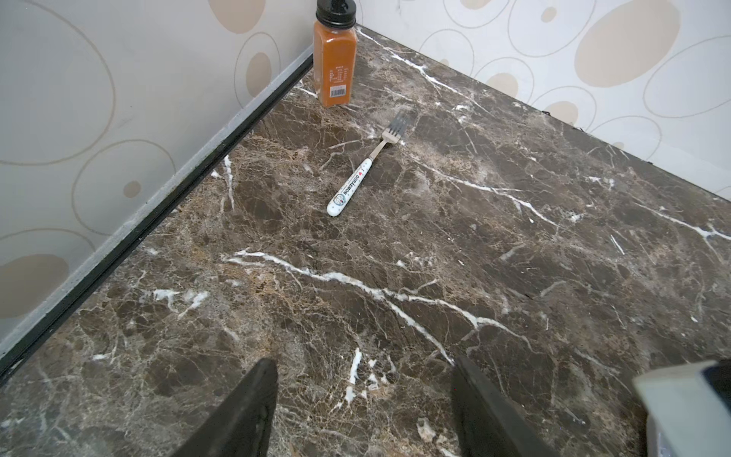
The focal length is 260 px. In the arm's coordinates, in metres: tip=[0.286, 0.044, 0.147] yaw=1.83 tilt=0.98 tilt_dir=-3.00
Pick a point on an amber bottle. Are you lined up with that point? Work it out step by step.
Amber bottle: pixel (335, 67)
Where the gripper would land if it went straight down: (332, 379)
Offset right in the image ≈ -0.016 m
Offset up in the image ≈ 0.304 m
Image right, in the arm's axes = (cos(yaw), sin(yaw)) = (cos(1.83), sin(1.83)) = (-0.256, 0.967)
Image up, in the arm's axes = (-sin(yaw), cos(yaw)) = (-0.967, -0.256)
Move = offset right × image right + offset up × image up = -0.016 × (-0.256, 0.967) + 0.304 × (-0.967, -0.256) = (-0.290, -0.093) m
Target = tip + move = (0.286, 0.044) + (-0.290, -0.093) = (-0.004, -0.049) m
Distance to move = √((-0.290)² + (-0.093)²) = 0.305 m
Lined up (within 0.02 m)? 0.305 ≥ 0.02, so no
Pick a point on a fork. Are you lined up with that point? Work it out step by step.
Fork: pixel (366, 170)
Where the gripper would land if it went straight down: (332, 379)
Offset right in the image ≈ 0.028 m
Offset up in the image ≈ 0.200 m
Image right, in the arm's axes = (cos(yaw), sin(yaw)) = (cos(1.83), sin(1.83)) = (-0.256, 0.967)
Image up, in the arm's axes = (-sin(yaw), cos(yaw)) = (-0.967, -0.256)
Move = offset right × image right + offset up × image up = 0.028 × (-0.256, 0.967) + 0.200 × (-0.967, -0.256) = (-0.201, -0.024) m
Target = tip + move = (0.286, 0.044) + (-0.201, -0.024) = (0.085, 0.020) m
Distance to move = √((-0.201)² + (-0.024)²) = 0.202 m
Lined up (within 0.02 m)? 0.202 ≥ 0.02, so no
